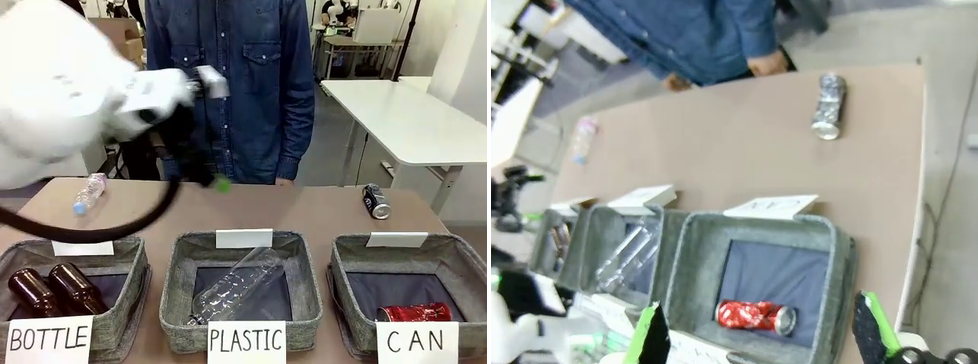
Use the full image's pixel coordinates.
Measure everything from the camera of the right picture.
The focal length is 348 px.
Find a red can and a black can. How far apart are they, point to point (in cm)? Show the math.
Red can: pixel (755, 316), depth ≈ 54.9 cm
Black can: pixel (831, 104), depth ≈ 57.6 cm
Offset across the image ≈ 38.5 cm
Depth offset = 57.6 - 54.9 = 2.7 cm
Distance = √(offset across the image² + depth offset²) = √(38.5² + 2.7²) = 38.6 cm
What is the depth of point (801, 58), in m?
1.822
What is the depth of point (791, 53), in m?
1.868
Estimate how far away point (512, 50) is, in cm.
379.3
